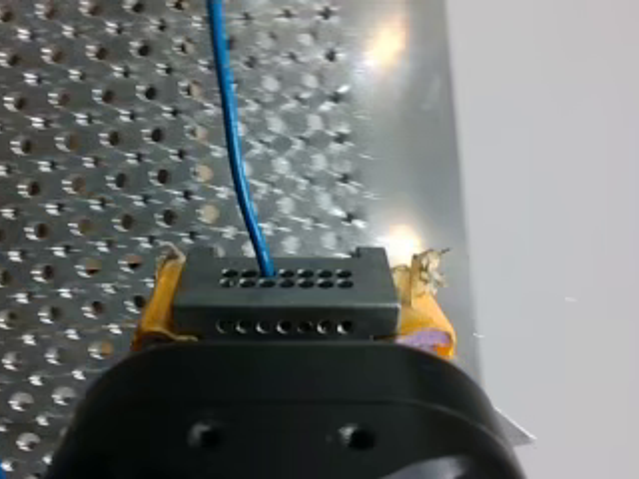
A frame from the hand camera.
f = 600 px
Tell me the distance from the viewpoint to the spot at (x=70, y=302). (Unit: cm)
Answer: 28.6
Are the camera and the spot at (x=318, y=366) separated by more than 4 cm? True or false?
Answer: True
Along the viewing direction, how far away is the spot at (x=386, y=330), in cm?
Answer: 11.8
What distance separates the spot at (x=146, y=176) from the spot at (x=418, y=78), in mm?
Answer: 148
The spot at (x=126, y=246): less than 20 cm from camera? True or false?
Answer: False
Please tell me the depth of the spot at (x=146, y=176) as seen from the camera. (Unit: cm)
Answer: 29.1
